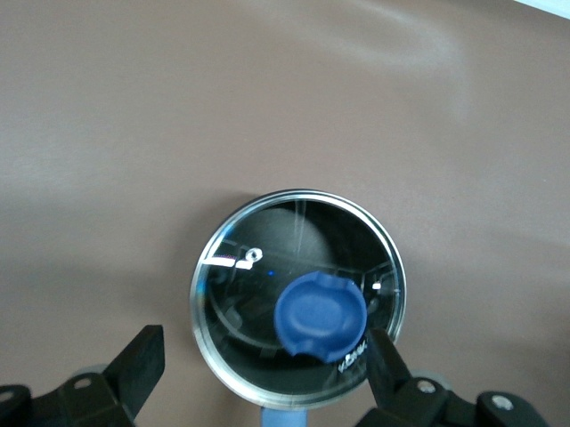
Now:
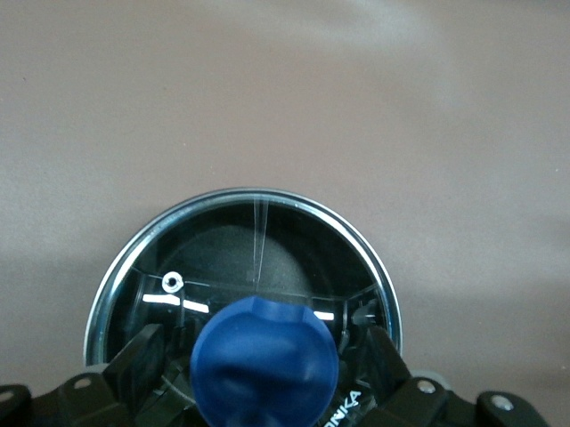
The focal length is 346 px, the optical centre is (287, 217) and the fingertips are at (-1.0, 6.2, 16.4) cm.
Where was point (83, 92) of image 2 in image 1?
[168, 93]
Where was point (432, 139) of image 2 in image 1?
[445, 147]
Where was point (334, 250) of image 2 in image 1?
[360, 236]
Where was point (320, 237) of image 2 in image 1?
[350, 226]
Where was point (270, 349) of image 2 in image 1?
[324, 305]
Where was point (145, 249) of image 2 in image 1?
[231, 230]
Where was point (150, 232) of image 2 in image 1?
[235, 218]
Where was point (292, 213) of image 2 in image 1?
[336, 209]
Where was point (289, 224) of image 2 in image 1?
[326, 213]
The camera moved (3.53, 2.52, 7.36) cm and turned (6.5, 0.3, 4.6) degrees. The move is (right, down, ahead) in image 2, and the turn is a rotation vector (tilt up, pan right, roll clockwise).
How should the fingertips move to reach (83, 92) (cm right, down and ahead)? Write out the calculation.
In image 1: (168, 93)
Lens distortion: small
With the camera's turn undone = (168, 93) rotated by (-6.5, -0.3, -4.6) degrees = (162, 145)
Disparity in x = 162 - 83 = 79 px
Pixels from centre = 162 - 287 = -125 px
Depth = (focal length × move right - pixels from centre × move ahead) / disparity = (346 × 3.53 - (-125) × 7.36) / 79 = (1221.38 - (-920)) / 79 = 2141.38 / 79 = 27.1 cm
Right of the camera ≈ -16.2 cm
Down from the camera ≈ -9.9 cm
From the fingertips = (right, down, depth) - fingertips = (-16.2, -9.9, 27.1) - (-1.0, 6.2, 16.4) = (-15.2, -16.1, 10.7) cm
Between the fingers? no
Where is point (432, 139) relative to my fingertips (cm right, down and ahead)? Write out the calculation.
In image 1: (445, 147)
Lens distortion: small
With the camera's turn undone = (445, 147) rotated by (-6.5, -0.3, -4.6) degrees = (436, 175)
Disparity in y = 175 - 139 = 36 px
Pixels from centre = 175 - 217 = -42 px
Depth = (focal length × move down - pixels from centre × move ahead) / disparity = (346 × 2.52 - (-42) × 7.36) / 36 = (871.92 - (-309.12)) / 36 = 1181.04 / 36 = 32.8 cm
Right of the camera = (x - centre x) × depth / focal length = (432 - 287) × 32.8 / 346 = 13.7 cm
Down from the camera = (y - centre y) × depth / focal length = (139 - 217) × 32.8 / 346 = -7.4 cm
From the fingertips = (right, down, depth) - fingertips = (13.7, -7.4, 32.8) - (-1.0, 6.2, 16.4) = (14.7, -13.6, 16.4) cm
Between the fingers? no
